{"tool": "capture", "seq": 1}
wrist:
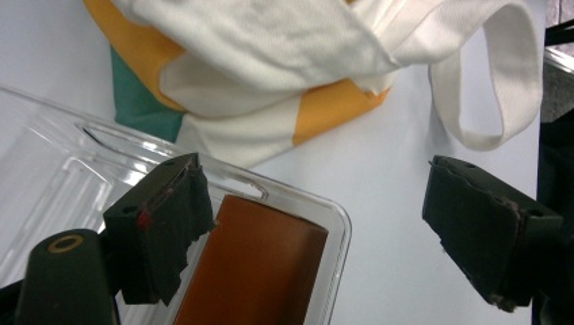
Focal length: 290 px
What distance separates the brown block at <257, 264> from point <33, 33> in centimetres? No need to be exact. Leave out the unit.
22
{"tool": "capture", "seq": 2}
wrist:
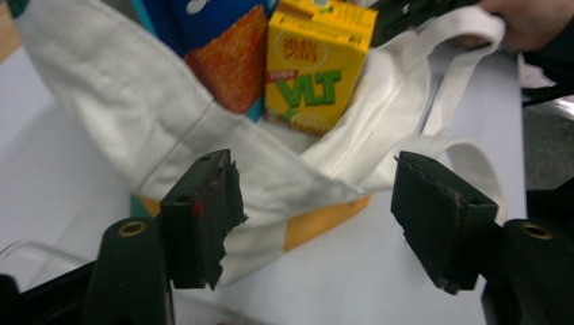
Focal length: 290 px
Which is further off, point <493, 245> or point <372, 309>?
point <372, 309>
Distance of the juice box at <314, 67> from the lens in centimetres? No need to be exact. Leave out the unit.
20
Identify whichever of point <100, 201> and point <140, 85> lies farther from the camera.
point <100, 201>
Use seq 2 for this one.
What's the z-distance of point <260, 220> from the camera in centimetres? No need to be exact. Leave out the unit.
16
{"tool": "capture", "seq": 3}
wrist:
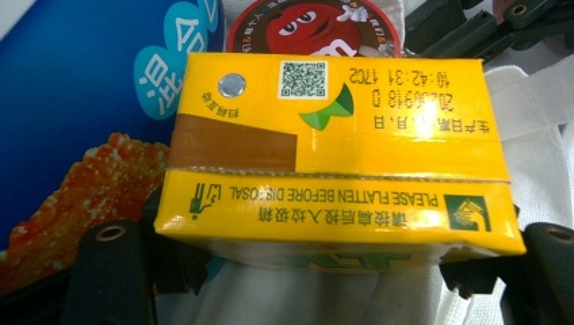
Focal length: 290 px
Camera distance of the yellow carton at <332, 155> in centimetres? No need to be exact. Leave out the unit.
6
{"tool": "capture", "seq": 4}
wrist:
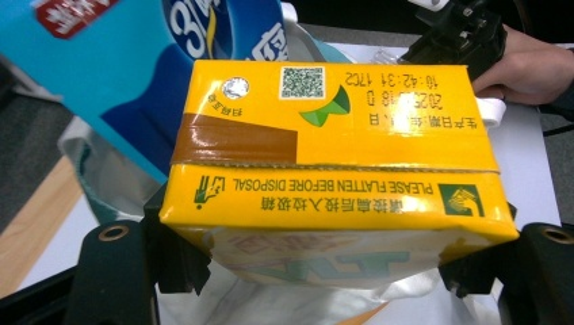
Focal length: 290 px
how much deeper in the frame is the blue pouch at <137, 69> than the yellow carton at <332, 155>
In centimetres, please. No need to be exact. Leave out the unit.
6
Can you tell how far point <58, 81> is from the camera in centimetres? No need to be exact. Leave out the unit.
10
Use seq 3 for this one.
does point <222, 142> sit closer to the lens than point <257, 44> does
Yes
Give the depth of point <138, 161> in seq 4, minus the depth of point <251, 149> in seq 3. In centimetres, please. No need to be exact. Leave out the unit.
7
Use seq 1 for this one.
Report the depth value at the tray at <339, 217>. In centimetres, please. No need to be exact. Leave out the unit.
19
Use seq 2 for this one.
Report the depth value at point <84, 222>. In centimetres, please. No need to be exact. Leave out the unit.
22
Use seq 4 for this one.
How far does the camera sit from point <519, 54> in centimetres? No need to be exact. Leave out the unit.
27
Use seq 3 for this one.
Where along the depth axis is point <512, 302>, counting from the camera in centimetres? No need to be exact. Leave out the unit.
7
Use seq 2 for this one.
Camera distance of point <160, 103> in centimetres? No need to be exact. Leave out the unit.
12
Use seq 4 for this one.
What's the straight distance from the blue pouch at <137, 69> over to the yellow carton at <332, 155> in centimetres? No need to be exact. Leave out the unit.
10
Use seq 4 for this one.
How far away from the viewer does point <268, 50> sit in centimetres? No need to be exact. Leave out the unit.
22
